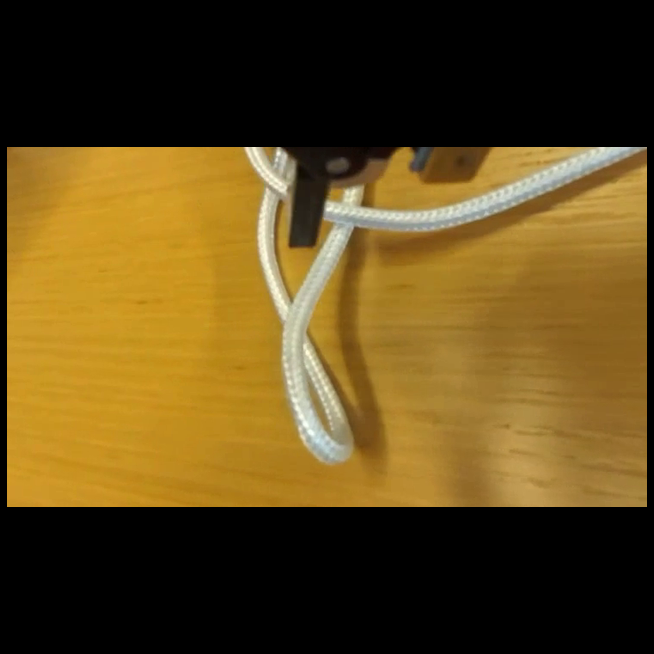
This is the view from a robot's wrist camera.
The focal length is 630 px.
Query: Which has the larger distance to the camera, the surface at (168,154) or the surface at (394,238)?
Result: the surface at (168,154)
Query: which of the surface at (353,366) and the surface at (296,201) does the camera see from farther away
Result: the surface at (353,366)
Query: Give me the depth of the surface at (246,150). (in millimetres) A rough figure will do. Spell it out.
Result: two hundred twenty millimetres
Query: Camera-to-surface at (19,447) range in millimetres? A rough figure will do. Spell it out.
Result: two hundred fifty-eight millimetres
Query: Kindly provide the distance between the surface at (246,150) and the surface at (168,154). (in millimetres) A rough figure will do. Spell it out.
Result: thirty-eight millimetres
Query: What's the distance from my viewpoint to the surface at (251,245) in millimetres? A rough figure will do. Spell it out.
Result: two hundred fifteen millimetres
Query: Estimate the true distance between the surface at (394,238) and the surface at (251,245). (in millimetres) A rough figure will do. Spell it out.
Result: fifty-two millimetres
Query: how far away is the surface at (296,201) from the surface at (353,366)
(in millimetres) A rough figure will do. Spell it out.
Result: seventy-three millimetres
